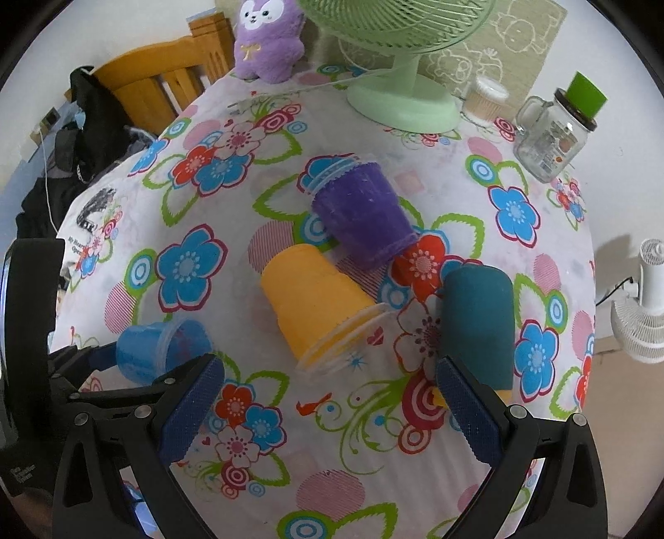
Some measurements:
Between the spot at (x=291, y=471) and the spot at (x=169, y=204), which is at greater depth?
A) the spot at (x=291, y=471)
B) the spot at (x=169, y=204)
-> B) the spot at (x=169, y=204)
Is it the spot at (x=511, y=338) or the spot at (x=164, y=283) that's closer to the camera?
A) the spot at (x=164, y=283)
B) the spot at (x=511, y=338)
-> B) the spot at (x=511, y=338)
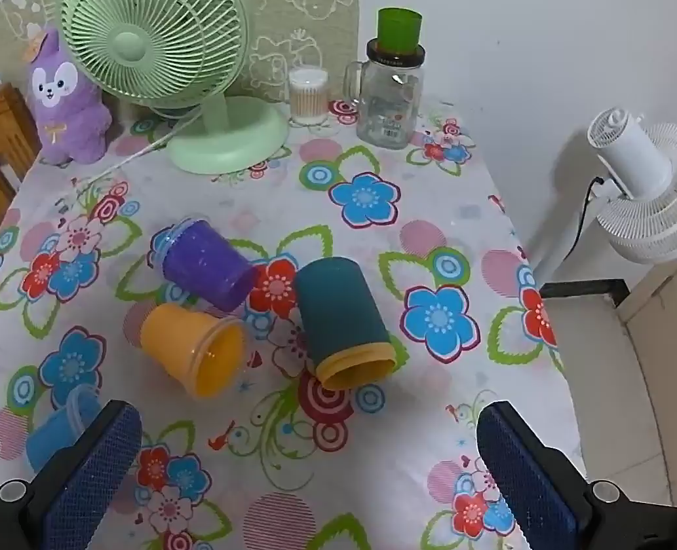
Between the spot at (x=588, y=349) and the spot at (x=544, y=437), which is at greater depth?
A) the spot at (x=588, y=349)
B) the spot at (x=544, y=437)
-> A) the spot at (x=588, y=349)
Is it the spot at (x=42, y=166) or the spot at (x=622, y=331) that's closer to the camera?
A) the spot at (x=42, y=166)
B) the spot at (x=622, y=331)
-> A) the spot at (x=42, y=166)
